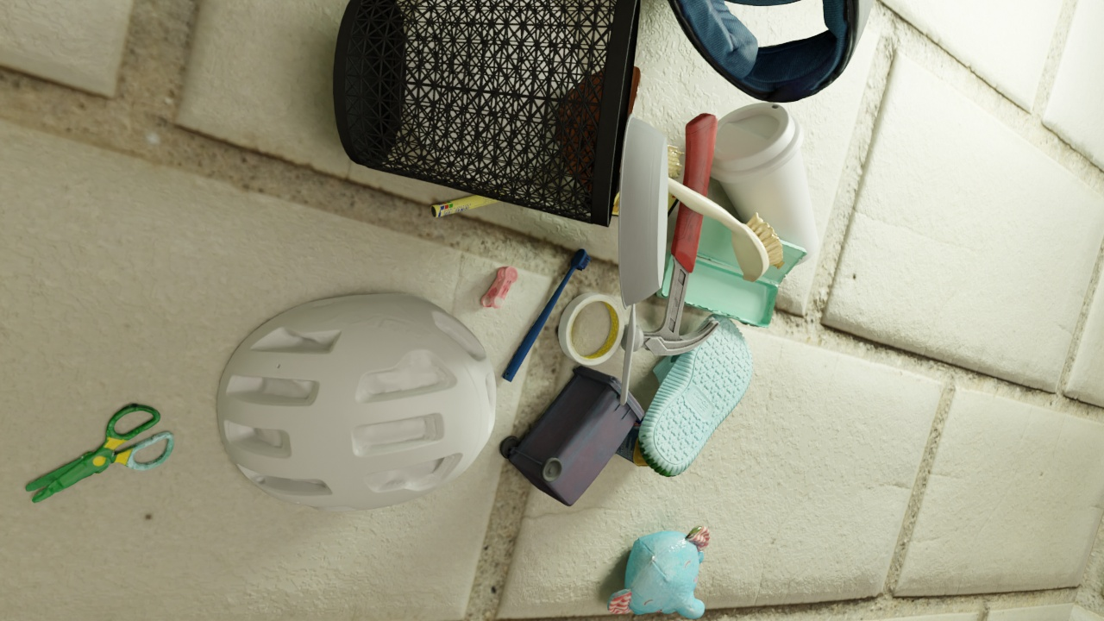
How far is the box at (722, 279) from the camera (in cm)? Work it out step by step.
Edges: (665, 255), (777, 291)
Physical size across the line of sight ≈ 16.3 cm
Apparent size = sqrt((777 - 665)^2 + (291 - 255)^2) = 118 px
Focal length ≈ 790 px
Depth = focal length * physical size / apparent size = 790 * 16.3 / 118 = 109.1 cm
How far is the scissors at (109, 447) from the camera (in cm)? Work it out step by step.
Edges: (31, 501), (170, 431)
Physical size across the line of sight ≈ 14.4 cm
Apparent size = sqrt((170 - 31)^2 + (501 - 431)^2) = 156 px
Depth = focal length * physical size / apparent size = 790 * 14.4 / 156 = 72.9 cm
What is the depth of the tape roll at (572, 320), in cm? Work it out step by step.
Edges: (590, 292), (590, 366)
Physical size across the line of sight ≈ 9.5 cm
Apparent size = 366 - 292 = 74 px
Depth = focal length * physical size / apparent size = 790 * 9.5 / 74 = 101.4 cm
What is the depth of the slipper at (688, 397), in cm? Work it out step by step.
Edges: (740, 331), (643, 456)
Physical size across the line of sight ≈ 21.7 cm
Apparent size = sqrt((740 - 643)^2 + (456 - 331)^2) = 158 px
Depth = focal length * physical size / apparent size = 790 * 21.7 / 158 = 108.5 cm
